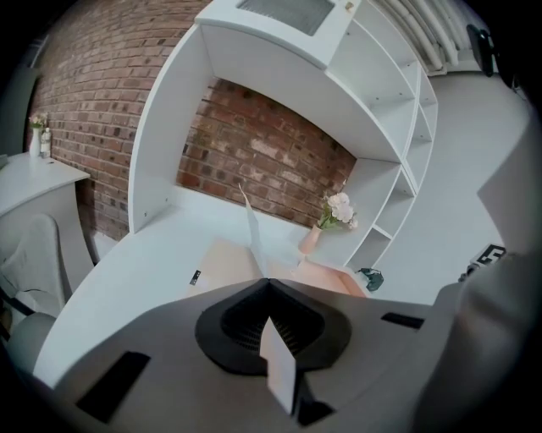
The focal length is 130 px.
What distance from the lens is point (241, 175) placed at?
526mm

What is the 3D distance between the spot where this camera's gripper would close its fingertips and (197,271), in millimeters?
212

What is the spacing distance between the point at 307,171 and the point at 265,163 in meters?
0.21

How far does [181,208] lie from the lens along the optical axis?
43.6 centimetres

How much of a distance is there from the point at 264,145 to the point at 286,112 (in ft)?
0.57

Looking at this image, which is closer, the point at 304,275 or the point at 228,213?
the point at 304,275

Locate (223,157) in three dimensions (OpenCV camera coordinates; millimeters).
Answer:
(-186, -241, 479)

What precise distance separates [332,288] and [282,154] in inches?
22.24

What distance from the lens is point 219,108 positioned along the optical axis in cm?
39.3

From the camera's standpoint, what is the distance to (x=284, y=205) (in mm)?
630

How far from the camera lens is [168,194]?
38.2cm

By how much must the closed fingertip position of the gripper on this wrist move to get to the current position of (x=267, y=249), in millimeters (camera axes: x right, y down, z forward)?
(-16, 68, 342)

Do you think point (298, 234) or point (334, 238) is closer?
point (334, 238)

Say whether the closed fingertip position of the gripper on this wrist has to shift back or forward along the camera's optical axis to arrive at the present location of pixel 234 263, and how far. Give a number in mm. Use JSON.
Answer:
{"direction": "forward", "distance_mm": 202}

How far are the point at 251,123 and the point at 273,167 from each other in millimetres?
206

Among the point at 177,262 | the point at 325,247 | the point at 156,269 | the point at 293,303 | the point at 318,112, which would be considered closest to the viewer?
the point at 293,303

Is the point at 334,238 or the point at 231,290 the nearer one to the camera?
the point at 231,290

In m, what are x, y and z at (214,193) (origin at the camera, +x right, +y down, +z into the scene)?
(-0.240, -0.102, 0.529)

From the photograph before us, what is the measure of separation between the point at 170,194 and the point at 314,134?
655mm

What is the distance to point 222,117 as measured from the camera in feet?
1.35

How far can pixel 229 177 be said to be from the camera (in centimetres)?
51.6

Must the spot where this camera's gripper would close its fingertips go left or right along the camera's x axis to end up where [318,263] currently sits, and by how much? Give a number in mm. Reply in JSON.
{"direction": "right", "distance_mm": 158}

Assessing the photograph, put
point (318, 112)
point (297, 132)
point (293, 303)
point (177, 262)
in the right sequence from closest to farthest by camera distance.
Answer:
point (293, 303), point (177, 262), point (318, 112), point (297, 132)

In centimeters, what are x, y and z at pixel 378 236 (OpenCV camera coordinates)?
(58.1, 10.7, 55.8)

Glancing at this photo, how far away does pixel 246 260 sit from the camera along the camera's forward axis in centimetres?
34.2

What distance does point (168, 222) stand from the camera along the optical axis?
13.12 inches

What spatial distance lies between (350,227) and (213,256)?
47.0 cm
